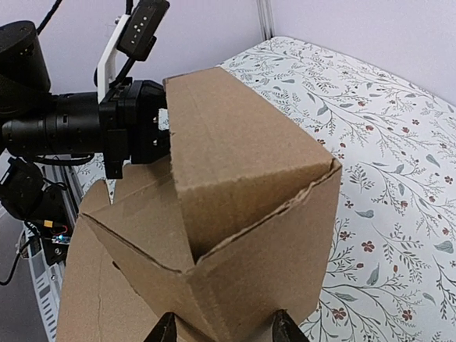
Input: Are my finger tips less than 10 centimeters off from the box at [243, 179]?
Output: Yes
